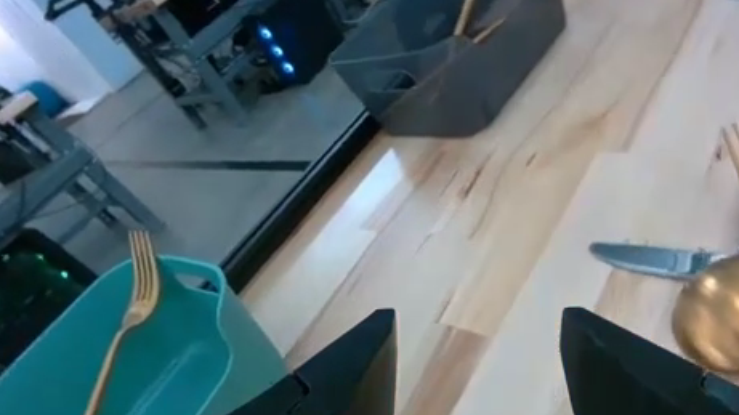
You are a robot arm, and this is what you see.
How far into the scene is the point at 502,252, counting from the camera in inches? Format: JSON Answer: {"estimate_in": 11.9}
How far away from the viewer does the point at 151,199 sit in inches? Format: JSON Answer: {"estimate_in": 125.5}
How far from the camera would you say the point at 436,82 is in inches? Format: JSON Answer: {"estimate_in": 15.4}
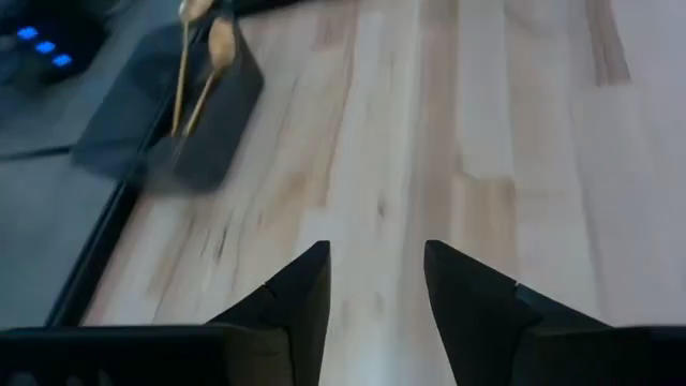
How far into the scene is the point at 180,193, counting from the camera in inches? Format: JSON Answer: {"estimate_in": 14.3}
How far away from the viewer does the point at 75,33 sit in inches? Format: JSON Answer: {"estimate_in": 103.9}
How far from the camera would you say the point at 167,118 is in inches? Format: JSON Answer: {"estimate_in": 17.0}
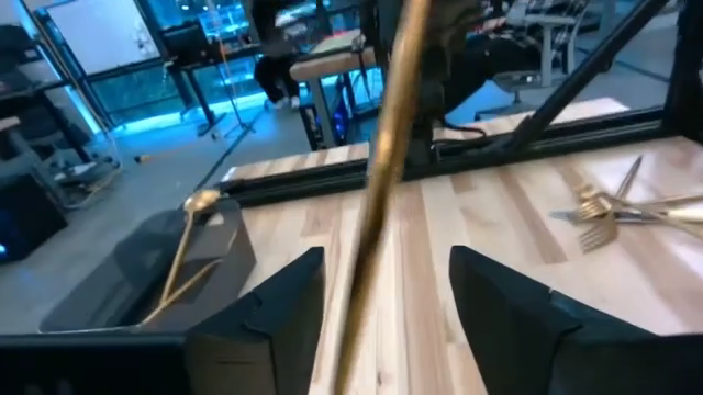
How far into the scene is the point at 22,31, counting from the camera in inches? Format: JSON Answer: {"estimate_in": 121.3}
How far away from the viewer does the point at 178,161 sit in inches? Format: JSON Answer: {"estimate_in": 133.9}
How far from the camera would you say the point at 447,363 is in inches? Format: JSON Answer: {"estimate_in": 11.3}
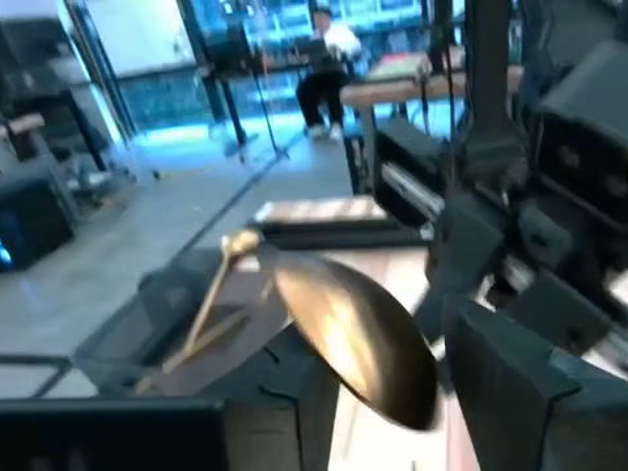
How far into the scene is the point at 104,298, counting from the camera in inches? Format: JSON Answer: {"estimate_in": 91.5}
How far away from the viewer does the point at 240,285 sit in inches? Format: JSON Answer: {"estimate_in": 21.0}
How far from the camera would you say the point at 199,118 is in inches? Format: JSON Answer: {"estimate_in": 176.2}
